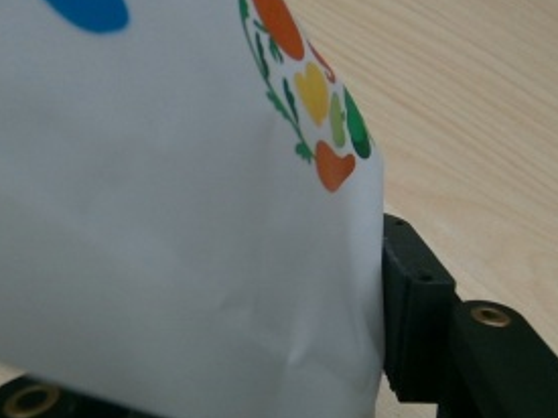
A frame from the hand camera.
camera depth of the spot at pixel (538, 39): 27cm.
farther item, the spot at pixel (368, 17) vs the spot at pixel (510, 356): The spot at pixel (368, 17).
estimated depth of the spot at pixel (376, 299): 9cm.
